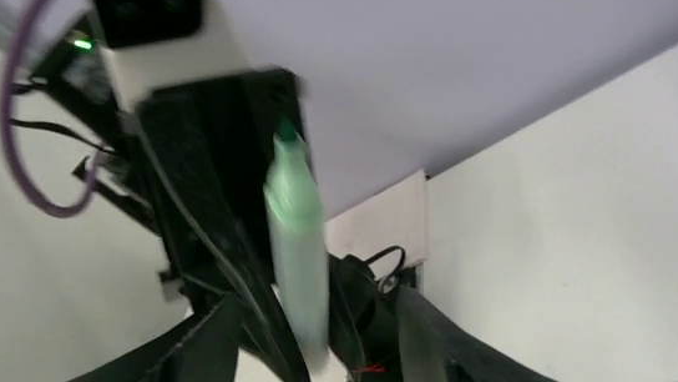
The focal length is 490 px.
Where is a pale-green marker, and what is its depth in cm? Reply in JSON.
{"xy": [297, 214], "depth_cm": 14.8}
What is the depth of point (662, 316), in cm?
38.3
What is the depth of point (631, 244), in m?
0.438
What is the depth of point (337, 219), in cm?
84.5
